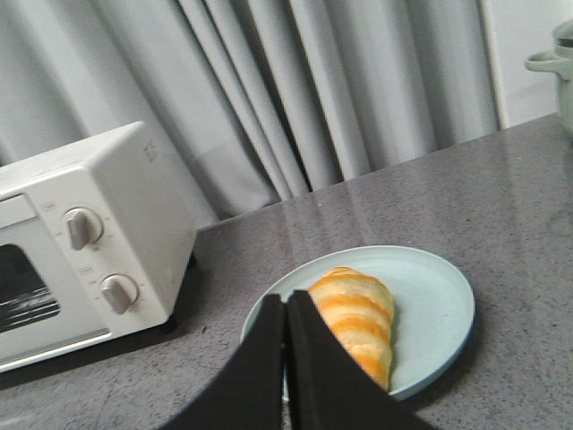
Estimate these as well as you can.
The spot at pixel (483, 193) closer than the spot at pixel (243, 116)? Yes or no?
Yes.
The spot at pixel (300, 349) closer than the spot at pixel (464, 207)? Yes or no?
Yes.
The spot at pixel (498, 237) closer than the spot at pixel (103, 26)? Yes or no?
Yes.
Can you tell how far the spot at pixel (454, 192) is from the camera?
Close to 56.5 cm.
